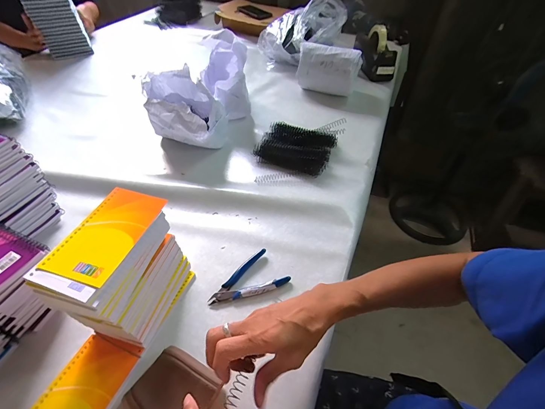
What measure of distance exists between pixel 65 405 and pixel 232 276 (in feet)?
0.80

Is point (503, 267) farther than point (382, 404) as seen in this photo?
No

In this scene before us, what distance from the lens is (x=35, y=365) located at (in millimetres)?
360

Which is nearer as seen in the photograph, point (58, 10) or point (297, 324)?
point (297, 324)

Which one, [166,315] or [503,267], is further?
[166,315]

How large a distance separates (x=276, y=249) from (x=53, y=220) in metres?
0.42

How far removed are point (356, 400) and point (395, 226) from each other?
1317 mm

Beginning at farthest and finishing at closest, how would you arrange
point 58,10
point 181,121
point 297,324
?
point 58,10, point 181,121, point 297,324

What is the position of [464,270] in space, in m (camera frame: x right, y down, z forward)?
(0.233, 0.081, 0.340)

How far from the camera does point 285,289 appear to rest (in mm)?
435

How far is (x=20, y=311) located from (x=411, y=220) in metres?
1.72

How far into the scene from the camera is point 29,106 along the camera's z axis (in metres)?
0.79

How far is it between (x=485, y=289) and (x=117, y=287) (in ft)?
1.31

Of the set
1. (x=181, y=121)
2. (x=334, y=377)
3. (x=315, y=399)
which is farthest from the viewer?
(x=181, y=121)

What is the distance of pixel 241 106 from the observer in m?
0.75

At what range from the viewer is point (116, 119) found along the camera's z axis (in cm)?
73.2

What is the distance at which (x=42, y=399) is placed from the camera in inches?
13.06

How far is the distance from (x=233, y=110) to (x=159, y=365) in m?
0.60

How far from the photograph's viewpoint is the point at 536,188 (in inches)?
54.27

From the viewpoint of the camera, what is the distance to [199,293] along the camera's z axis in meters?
0.43

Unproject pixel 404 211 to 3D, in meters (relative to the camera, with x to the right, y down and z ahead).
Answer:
(0.782, 0.039, 1.661)

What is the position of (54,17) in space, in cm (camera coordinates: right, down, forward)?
(-74.9, -64.0, 95.8)

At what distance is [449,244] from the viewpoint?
1.58 meters
